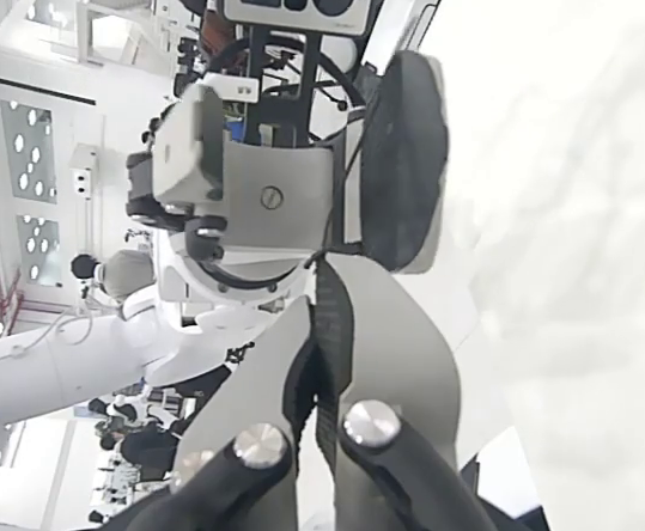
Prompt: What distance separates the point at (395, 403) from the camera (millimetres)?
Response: 93

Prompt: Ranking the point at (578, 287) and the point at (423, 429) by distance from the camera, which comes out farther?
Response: point at (578, 287)

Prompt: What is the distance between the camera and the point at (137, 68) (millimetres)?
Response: 5104

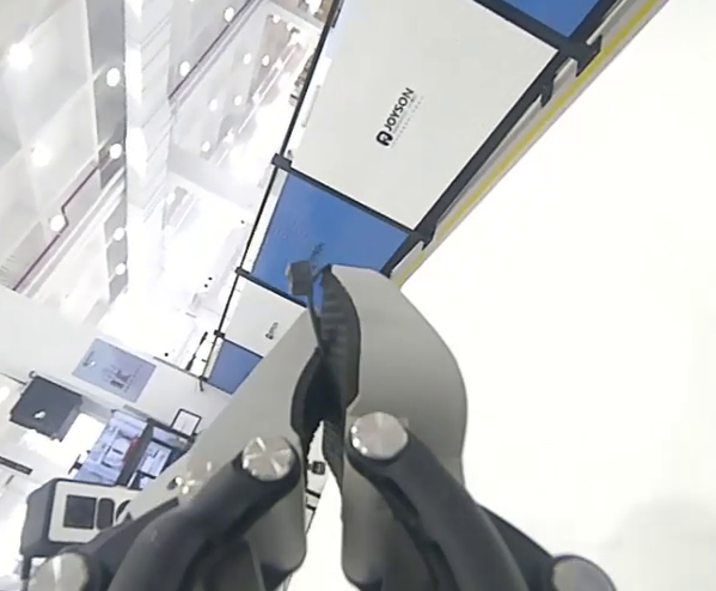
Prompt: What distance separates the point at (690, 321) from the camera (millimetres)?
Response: 225

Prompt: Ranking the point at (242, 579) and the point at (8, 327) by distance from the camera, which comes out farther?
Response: point at (8, 327)

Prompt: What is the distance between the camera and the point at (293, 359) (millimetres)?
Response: 112

